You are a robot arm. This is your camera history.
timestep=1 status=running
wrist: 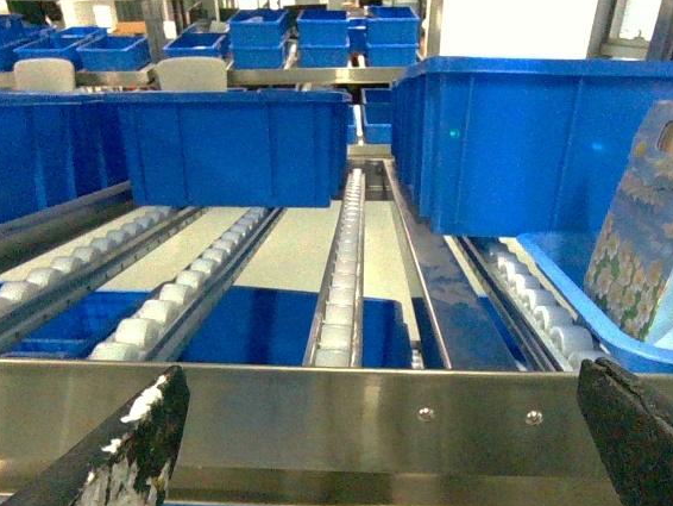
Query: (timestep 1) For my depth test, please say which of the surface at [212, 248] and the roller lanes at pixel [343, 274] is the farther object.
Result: The surface at [212, 248].
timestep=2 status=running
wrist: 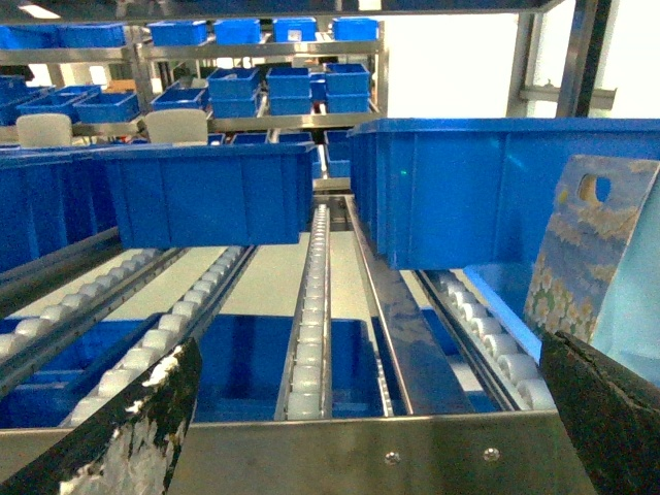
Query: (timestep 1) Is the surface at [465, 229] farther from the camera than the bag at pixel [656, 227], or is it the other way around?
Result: The surface at [465, 229].
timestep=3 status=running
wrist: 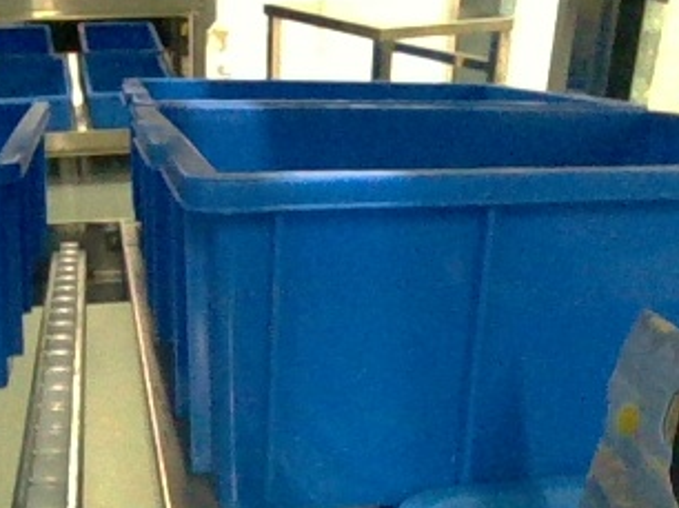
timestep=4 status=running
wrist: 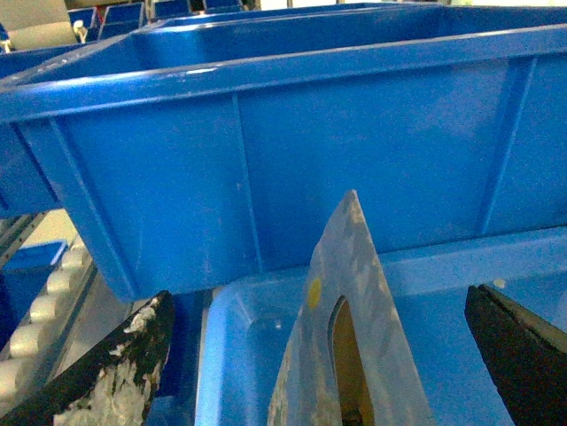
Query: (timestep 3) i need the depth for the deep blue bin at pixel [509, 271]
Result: 42.8 centimeters.
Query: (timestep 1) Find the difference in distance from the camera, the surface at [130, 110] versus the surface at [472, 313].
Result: 37.5 centimeters.
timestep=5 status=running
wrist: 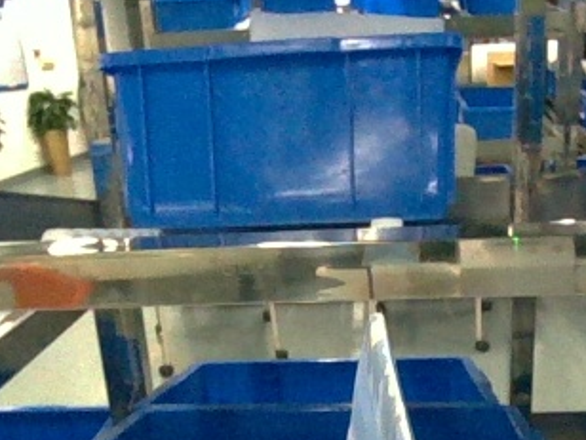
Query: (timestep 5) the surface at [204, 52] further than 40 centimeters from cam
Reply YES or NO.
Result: YES.
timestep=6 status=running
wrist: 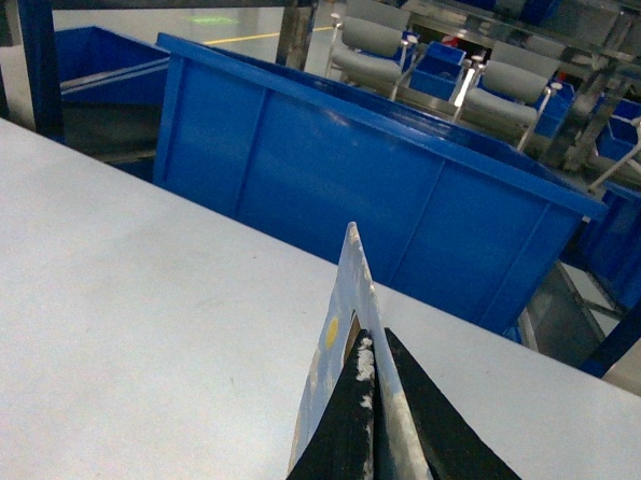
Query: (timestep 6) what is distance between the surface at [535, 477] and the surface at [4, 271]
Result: 37.7 centimeters.
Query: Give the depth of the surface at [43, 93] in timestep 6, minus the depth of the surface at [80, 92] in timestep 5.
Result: -69.4 centimeters.
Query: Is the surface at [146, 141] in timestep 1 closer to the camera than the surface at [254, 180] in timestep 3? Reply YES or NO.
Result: NO.
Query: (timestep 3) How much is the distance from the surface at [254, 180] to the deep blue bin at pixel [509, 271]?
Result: 13.3 centimeters.
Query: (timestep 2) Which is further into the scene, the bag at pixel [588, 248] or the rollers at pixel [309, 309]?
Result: The rollers.
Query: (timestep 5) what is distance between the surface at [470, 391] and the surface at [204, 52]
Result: 60.7 centimeters.
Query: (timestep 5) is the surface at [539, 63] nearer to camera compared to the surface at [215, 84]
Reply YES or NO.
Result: NO.
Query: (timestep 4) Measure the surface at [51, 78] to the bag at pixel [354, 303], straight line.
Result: 25.8 centimeters.
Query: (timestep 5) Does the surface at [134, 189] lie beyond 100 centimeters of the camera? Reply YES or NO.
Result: NO.
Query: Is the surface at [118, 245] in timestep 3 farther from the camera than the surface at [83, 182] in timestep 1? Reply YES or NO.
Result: YES.
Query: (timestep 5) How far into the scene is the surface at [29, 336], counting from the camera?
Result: 100.9 centimeters.
